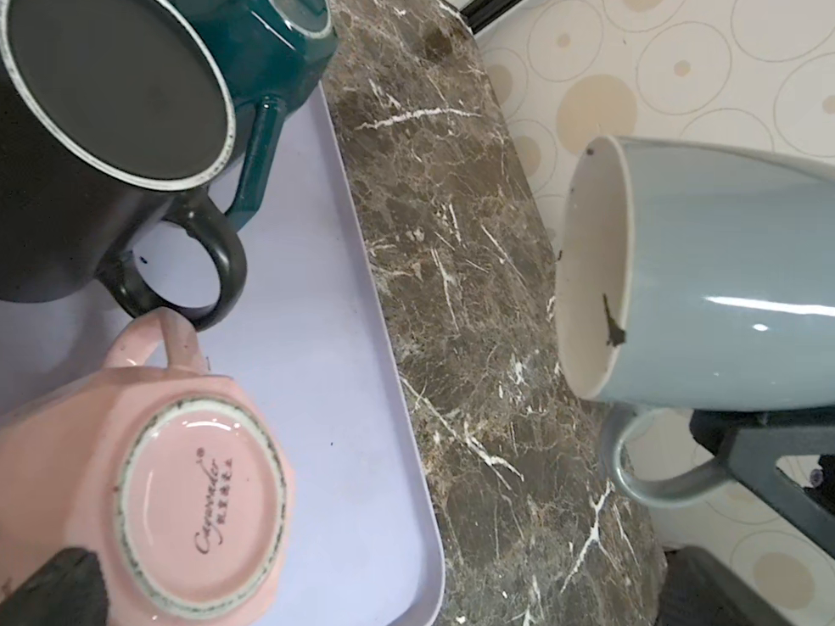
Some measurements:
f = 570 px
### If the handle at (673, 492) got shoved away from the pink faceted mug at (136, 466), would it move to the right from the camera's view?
yes

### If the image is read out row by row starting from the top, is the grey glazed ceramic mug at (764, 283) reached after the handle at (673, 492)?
no

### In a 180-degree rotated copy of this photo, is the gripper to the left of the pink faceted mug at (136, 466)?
yes

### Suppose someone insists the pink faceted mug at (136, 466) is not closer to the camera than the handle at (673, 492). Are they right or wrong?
wrong

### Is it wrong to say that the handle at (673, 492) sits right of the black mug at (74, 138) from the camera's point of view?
no

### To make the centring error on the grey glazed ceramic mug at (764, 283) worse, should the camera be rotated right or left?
left

